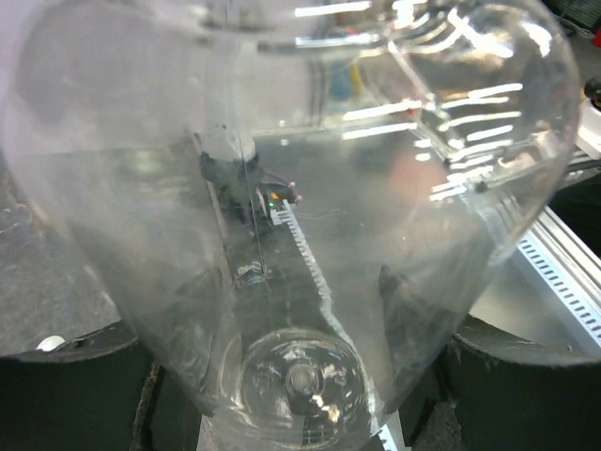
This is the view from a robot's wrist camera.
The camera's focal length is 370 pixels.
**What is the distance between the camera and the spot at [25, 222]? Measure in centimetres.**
57.4 centimetres

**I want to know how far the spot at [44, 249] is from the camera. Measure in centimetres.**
54.5 centimetres

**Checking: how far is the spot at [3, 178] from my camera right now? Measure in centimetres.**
63.0 centimetres

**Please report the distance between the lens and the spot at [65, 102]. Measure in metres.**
0.498 metres

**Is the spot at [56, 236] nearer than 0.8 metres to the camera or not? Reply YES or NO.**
YES

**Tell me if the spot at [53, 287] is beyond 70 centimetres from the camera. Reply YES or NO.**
NO

